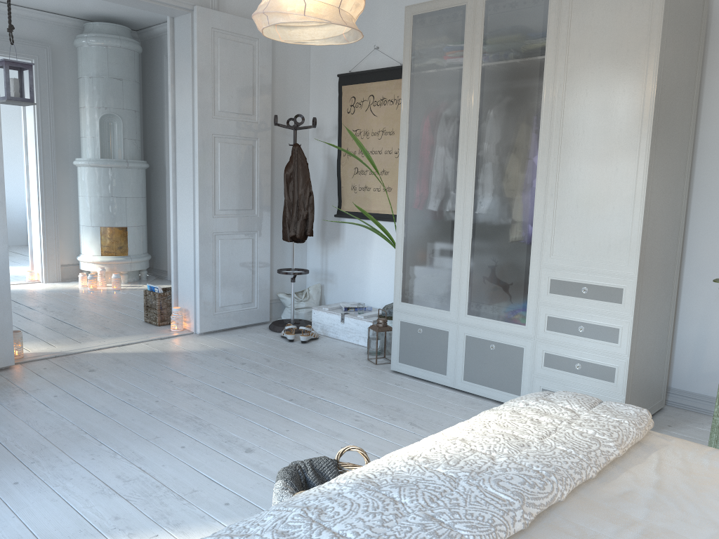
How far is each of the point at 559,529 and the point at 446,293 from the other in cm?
516

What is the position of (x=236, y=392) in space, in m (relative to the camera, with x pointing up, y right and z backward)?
(-0.62, -0.68, -3.44)

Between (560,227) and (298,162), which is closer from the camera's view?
(560,227)

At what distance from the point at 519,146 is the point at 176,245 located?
10.4 ft

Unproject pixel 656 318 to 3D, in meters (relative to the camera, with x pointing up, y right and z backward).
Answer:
(-0.19, 1.49, -3.12)

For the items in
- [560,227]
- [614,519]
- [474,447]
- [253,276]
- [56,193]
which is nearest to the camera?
[614,519]

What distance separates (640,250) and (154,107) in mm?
5961

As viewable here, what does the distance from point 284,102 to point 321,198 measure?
84 cm

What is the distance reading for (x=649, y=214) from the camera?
2.85 metres

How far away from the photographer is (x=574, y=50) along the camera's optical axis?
2935mm

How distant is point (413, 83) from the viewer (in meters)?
6.68

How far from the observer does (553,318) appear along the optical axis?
10.3ft

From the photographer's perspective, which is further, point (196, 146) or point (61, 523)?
point (196, 146)

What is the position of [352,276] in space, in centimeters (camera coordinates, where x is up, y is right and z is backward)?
(4, -6, -510)

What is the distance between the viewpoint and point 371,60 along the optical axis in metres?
4.75

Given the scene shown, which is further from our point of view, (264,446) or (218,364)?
(218,364)

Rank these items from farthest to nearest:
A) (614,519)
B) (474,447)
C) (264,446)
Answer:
(264,446), (474,447), (614,519)

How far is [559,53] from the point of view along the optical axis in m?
2.98

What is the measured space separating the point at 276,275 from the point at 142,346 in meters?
1.32

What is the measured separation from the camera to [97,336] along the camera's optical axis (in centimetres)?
456

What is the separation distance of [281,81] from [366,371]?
2.55 meters

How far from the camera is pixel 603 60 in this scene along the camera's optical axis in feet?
9.34

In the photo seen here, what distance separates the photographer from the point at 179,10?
14.2ft
